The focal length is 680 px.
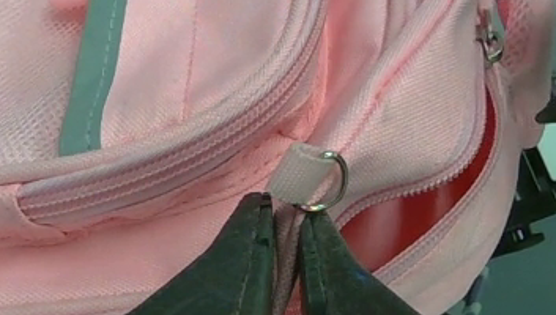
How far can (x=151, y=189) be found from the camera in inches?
5.93

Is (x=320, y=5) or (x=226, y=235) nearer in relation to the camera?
(x=226, y=235)

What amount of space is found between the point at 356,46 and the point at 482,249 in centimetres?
6.6

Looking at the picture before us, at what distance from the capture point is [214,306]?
3.42 inches

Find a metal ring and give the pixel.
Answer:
(322,170)

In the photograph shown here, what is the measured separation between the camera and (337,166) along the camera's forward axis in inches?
5.29

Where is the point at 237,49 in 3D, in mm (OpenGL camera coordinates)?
(-10, 26, -164)

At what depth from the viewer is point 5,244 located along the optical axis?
0.16 m

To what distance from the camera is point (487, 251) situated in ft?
0.61

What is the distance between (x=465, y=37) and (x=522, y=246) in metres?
0.30

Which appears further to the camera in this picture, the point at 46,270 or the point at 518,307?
the point at 518,307

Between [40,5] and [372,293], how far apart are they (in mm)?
141

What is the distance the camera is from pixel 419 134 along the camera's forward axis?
0.15 m

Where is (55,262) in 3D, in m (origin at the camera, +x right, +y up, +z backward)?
(-0.050, -0.023, -0.155)

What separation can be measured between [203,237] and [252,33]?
1.99 inches

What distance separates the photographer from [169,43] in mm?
169

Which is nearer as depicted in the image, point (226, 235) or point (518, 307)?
point (226, 235)

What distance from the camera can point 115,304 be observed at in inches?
5.82
